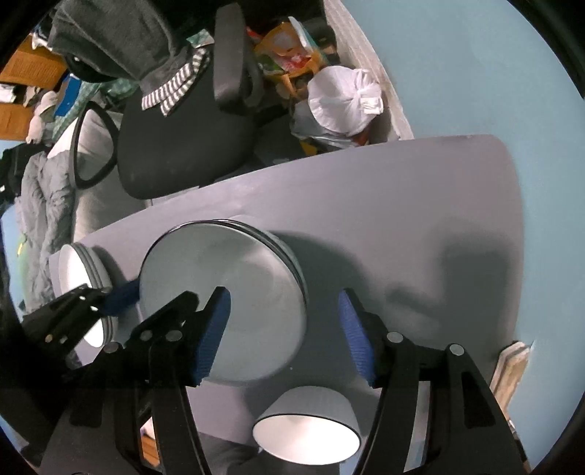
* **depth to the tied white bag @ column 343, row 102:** 0.455 m
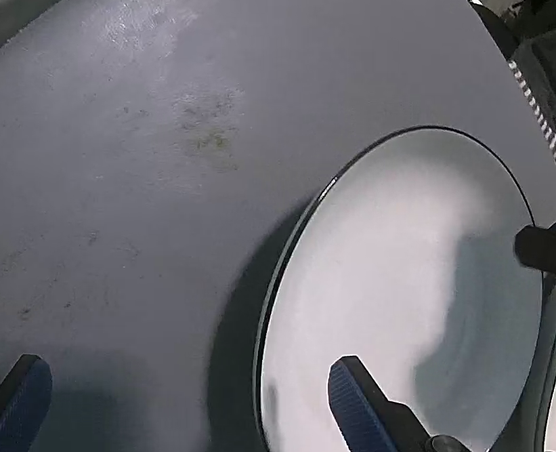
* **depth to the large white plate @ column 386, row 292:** 0.172 m
